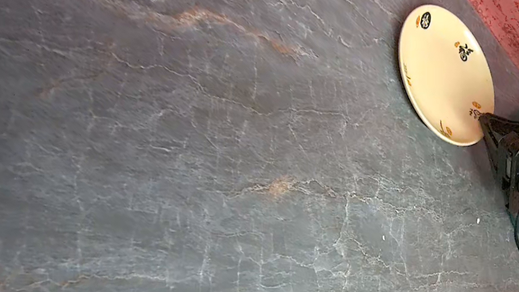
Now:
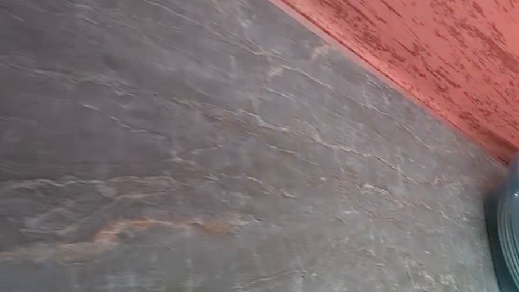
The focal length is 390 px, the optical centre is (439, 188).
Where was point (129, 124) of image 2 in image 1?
out of view
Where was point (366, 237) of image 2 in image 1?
[404, 109]
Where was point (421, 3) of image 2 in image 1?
out of view
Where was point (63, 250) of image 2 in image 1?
[152, 17]
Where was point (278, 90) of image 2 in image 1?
out of view
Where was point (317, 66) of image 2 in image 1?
out of view
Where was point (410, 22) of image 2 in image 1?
out of view
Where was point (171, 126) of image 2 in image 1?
out of view
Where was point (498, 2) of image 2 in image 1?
out of view
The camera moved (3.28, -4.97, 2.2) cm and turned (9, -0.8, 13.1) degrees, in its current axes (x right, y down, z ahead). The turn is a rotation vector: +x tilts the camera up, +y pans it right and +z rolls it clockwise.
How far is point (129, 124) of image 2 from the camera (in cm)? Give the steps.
In image 1: out of view, so can't triangulate
Estimated depth ≈ 26.8 cm
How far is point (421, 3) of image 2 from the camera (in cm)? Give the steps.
In image 1: out of view, so can't triangulate
Estimated depth ≈ 47.1 cm
